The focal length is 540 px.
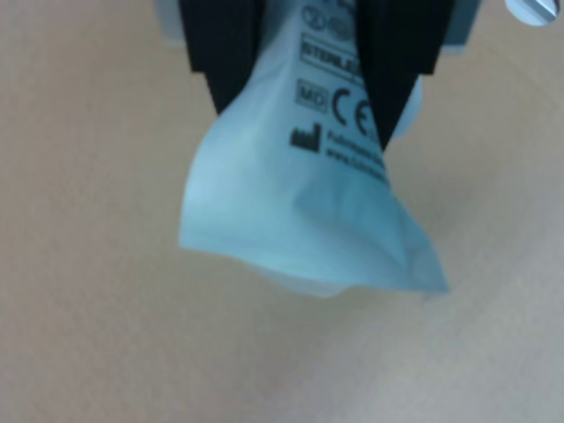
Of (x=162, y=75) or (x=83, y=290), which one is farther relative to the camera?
(x=162, y=75)

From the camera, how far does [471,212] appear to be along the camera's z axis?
26.4cm

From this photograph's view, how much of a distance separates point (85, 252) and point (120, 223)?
0.020 metres

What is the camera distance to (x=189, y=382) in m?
0.230

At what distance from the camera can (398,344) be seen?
242 millimetres

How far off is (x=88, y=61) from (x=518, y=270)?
230 mm

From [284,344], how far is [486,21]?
203mm

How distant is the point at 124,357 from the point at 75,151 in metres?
0.098

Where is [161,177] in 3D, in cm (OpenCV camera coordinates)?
(-5.8, -1.5, 25.6)

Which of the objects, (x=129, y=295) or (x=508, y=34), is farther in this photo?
(x=508, y=34)

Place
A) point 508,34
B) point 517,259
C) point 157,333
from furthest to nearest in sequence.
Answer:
point 508,34
point 517,259
point 157,333

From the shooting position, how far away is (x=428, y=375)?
0.786 ft

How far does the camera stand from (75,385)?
22.6 cm

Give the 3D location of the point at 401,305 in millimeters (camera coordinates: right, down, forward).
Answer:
(53, 43, 248)

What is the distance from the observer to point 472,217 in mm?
263

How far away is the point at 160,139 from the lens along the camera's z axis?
0.262 m

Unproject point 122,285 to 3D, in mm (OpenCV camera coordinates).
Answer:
(-71, 33, 240)

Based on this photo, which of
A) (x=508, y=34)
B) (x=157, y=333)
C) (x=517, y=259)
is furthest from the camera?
(x=508, y=34)

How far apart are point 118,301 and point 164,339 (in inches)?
1.03

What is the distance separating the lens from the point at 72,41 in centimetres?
27.3

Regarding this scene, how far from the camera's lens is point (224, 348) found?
9.26 inches

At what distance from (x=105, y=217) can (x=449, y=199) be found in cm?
16.3

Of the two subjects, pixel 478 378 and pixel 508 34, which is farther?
pixel 508 34
